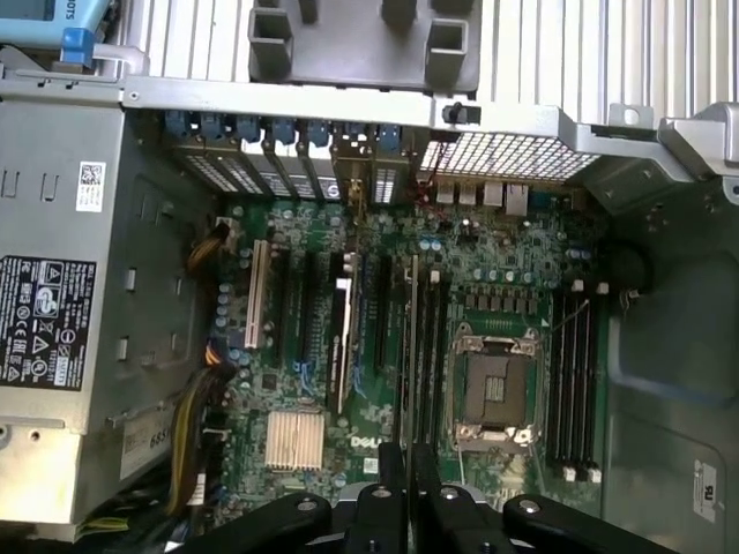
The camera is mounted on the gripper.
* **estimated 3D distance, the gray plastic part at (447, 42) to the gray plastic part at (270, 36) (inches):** 6.0
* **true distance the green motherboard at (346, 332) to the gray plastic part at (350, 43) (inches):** 10.7
